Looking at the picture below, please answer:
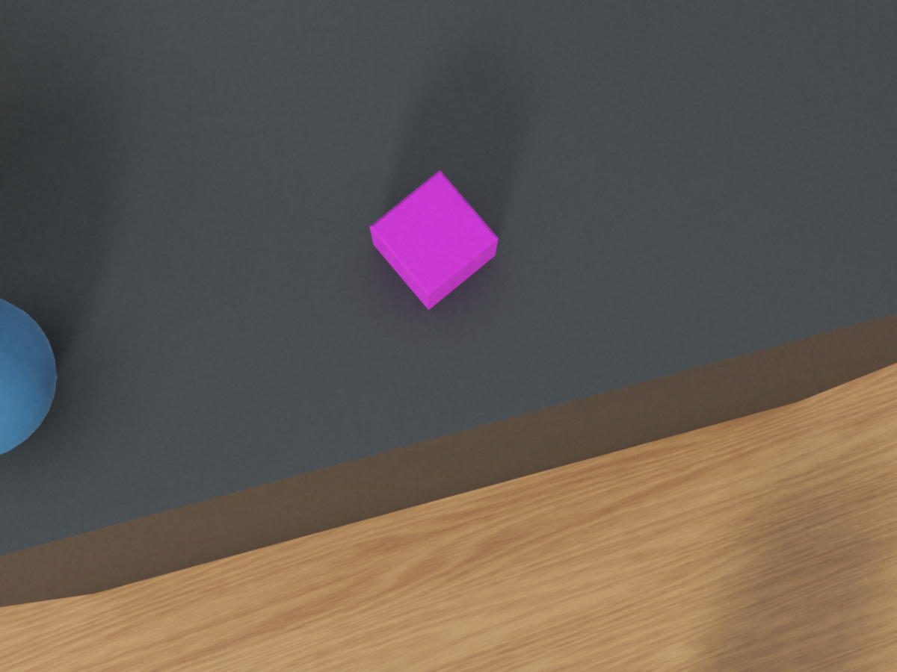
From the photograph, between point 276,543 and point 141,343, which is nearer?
point 141,343

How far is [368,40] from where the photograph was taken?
37.2cm

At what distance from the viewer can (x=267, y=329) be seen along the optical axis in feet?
1.184

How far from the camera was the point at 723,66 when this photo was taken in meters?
0.372

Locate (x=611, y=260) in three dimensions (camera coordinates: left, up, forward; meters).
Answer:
(-0.042, 0.019, 0.364)

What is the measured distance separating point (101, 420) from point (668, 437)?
0.557 metres

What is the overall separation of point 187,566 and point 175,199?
0.489 meters

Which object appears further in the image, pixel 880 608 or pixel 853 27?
pixel 880 608

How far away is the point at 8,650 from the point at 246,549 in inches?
6.44

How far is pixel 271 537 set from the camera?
736mm

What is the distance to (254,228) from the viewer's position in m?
0.365

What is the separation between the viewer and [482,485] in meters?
0.822

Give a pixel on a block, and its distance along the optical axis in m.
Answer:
(433, 240), 0.342 m

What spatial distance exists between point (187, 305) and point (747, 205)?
0.145 meters

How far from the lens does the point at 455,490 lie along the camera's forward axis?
0.774 meters

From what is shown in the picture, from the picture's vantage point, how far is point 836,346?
1.409 ft

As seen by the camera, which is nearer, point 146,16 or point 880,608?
point 146,16

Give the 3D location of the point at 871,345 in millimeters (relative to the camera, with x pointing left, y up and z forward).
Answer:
(-141, -3, 476)
